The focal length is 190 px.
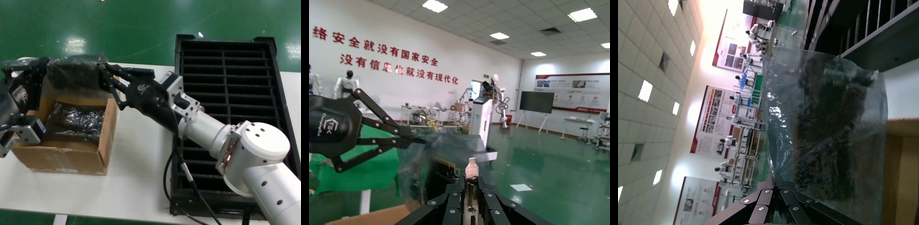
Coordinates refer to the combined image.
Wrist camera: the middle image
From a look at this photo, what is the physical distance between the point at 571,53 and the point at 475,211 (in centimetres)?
760.6

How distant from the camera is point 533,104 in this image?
22.140 feet

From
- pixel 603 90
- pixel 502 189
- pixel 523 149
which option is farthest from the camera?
pixel 603 90

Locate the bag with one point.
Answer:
(426, 160)

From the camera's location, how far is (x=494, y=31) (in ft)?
18.167

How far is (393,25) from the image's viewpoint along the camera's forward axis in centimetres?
514.3

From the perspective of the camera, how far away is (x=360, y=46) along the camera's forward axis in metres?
4.796

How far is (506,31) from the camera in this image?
543.9 centimetres

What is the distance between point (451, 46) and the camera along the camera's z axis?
617.9 cm

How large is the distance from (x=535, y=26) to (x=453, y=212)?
5.699m

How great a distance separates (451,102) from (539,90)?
3416 mm

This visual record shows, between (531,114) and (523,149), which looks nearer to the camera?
(523,149)

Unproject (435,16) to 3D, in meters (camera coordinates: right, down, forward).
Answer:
(-0.706, -2.719, 5.110)

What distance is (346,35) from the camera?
4595mm

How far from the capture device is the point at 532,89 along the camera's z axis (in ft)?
23.653

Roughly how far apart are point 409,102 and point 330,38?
2517 millimetres

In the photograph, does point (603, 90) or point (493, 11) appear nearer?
point (493, 11)

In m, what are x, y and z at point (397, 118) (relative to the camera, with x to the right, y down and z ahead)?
(-1.907, 0.128, 5.539)
